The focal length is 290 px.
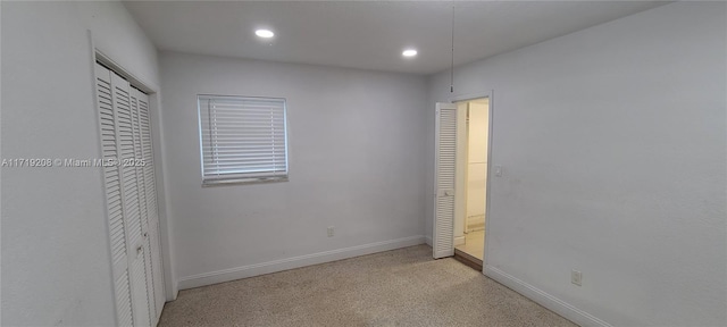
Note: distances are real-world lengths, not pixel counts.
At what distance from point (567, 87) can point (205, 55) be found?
128 inches

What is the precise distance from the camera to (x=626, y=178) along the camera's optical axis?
2057mm

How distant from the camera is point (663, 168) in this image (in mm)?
1880

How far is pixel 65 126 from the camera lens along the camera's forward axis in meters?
1.06

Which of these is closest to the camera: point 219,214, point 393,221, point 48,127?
point 48,127

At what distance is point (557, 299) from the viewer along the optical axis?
2.51 meters

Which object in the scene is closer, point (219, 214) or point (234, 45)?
point (234, 45)

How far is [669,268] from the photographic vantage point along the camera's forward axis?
1879mm

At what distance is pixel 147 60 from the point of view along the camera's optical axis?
7.38ft

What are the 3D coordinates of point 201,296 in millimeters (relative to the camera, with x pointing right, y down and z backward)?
(-1559, 1285, -2797)

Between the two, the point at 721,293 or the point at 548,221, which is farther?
the point at 548,221

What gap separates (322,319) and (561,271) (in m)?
2.08

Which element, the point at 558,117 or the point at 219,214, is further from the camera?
the point at 219,214

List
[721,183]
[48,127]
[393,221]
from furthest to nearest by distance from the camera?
[393,221], [721,183], [48,127]

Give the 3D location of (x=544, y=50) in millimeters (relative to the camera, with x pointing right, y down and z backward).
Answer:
(1563, -975, -2506)

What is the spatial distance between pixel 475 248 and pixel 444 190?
1.03 metres

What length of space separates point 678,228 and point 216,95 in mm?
3786

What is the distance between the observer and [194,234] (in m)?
2.94

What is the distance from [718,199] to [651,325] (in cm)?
94

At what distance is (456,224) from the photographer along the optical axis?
12.8 feet

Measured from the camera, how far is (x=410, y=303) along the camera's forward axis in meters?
2.66

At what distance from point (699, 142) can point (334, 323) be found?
2753mm

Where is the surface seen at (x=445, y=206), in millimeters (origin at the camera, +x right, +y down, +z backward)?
(1013, 524, -3572)
